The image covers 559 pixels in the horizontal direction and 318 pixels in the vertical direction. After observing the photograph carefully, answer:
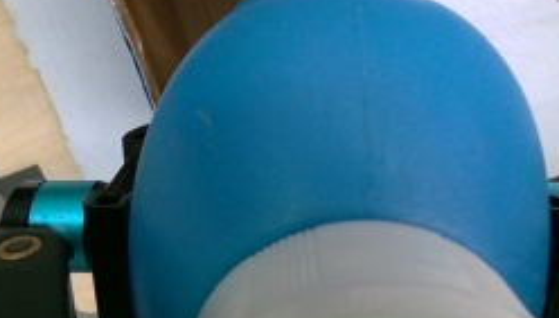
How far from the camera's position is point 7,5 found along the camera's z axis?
379 millimetres

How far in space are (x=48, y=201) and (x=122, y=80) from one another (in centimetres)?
32.6

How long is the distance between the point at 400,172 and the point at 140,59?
0.612 feet

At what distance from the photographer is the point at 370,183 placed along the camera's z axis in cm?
7.5

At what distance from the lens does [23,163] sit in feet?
1.417

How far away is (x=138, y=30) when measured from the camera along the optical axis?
23.8cm

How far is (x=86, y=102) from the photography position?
16.05 inches

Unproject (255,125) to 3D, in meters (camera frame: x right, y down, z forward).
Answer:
(-0.004, -0.005, 0.078)

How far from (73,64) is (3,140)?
0.332 feet

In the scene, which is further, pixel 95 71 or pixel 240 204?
pixel 95 71

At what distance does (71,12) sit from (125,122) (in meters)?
0.099

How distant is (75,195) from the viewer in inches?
3.87

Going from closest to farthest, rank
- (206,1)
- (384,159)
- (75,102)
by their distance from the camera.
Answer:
(384,159)
(206,1)
(75,102)

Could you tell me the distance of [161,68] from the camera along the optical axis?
0.850 feet

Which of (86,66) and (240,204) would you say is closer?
(240,204)

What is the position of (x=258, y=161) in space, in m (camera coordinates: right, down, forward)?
(-0.003, 0.000, 0.077)

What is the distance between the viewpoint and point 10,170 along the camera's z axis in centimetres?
43.5

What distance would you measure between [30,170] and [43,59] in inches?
4.13

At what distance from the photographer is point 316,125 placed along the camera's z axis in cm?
7.7

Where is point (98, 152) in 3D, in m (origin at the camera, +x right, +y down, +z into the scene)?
(-0.159, -0.006, 0.422)

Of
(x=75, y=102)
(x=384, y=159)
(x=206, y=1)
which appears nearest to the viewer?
(x=384, y=159)

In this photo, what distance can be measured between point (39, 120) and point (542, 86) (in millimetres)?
432
